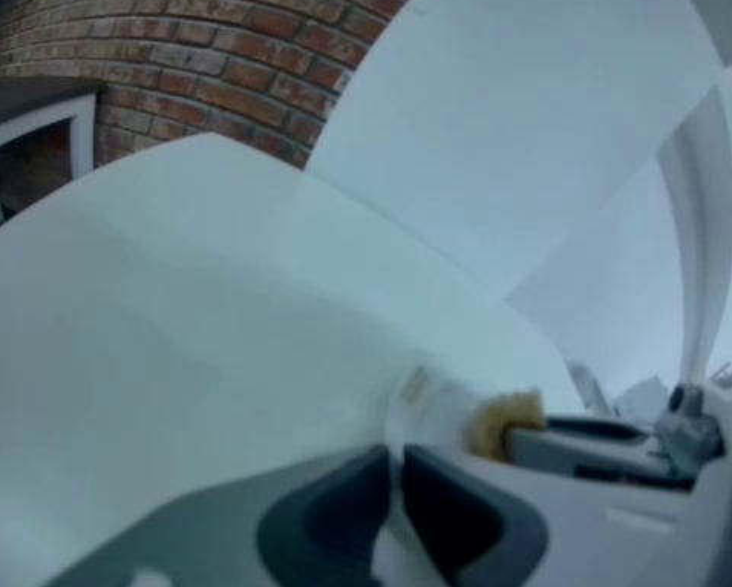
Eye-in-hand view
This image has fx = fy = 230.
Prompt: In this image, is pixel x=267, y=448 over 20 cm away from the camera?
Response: no

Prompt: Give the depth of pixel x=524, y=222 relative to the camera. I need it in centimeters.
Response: That's 31.5 cm.

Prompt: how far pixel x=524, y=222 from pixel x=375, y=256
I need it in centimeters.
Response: approx 25.9 cm

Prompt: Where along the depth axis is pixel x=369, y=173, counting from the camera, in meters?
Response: That's 0.310 m.

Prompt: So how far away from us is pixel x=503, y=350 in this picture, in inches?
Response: 10.6 in.

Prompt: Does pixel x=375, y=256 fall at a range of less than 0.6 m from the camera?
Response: yes

